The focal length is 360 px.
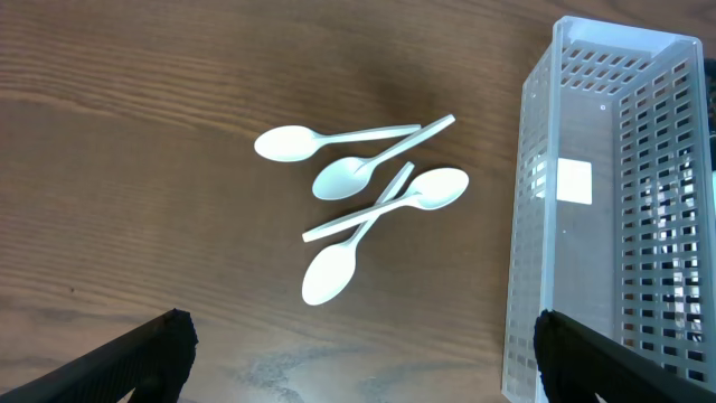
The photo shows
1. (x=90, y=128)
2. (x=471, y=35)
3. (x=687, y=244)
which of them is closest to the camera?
(x=687, y=244)

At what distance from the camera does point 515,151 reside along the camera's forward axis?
0.378 m

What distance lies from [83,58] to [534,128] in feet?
1.531

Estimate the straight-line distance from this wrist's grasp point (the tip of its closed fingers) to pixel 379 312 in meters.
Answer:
0.251

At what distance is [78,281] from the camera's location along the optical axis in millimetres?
332

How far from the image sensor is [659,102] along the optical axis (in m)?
0.332

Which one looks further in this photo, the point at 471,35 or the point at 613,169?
the point at 471,35

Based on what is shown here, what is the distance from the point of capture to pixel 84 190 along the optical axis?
35.1 cm

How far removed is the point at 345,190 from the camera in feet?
1.155

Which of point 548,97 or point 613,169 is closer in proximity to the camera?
point 548,97

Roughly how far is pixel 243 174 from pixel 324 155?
0.083m

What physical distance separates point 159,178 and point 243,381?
0.208 meters

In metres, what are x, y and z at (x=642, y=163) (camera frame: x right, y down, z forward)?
(0.270, -0.036, 0.342)

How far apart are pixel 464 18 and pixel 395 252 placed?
0.279 m

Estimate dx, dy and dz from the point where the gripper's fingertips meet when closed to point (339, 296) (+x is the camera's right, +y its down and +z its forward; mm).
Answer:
(-18, 54, 243)

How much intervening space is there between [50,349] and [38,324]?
0.026 metres

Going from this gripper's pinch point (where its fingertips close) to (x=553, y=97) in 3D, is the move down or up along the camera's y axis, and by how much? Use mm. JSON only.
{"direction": "up", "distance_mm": 119}

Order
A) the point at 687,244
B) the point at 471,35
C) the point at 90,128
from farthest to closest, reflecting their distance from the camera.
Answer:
the point at 471,35 → the point at 90,128 → the point at 687,244

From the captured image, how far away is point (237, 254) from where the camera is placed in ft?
1.125

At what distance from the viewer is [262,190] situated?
358 mm

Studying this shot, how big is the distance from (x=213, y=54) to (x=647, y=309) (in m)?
0.484

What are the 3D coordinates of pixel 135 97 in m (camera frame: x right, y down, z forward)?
(-0.233, -0.108, 0.375)

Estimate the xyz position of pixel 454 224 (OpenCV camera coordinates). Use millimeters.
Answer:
(94, 22, 358)

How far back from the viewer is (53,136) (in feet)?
1.189

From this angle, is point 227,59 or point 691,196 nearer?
point 691,196

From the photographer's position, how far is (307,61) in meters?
0.392

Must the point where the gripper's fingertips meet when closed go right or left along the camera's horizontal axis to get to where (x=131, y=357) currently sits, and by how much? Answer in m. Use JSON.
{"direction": "left", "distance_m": 0.044}
